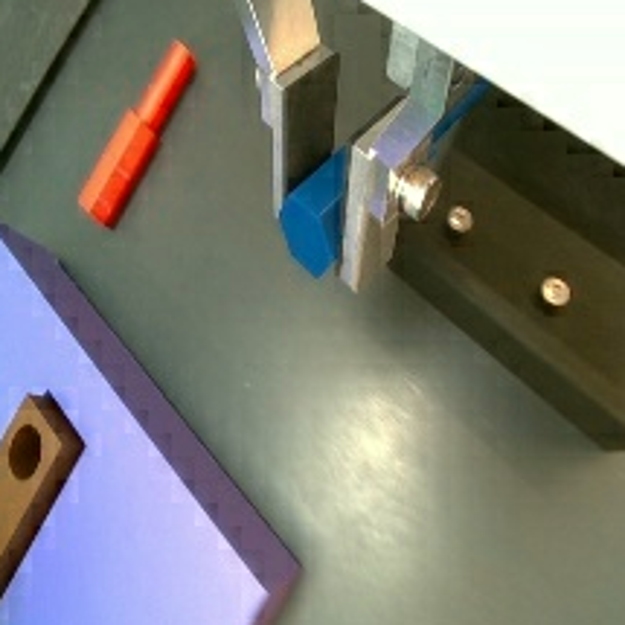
Could you estimate how far point (297, 207) is from the camera? Use inches.
5.7 inches

distance camera point (140, 350)
Use inches.
10.8 inches

I'd like the distance from the camera to point (454, 10). Use inches.
2.8 inches

Report the point-to-point distance between point (155, 94) and point (617, 457). Use inches.
11.5 inches

Judging from the image, how far is point (140, 350) from point (297, 207)? Use inches.
6.6 inches

Between point (617, 457) and point (109, 178), what's closest to the camera?
point (617, 457)

Point (155, 94) vs point (434, 59): is the first one nearer the camera? True or false?
false

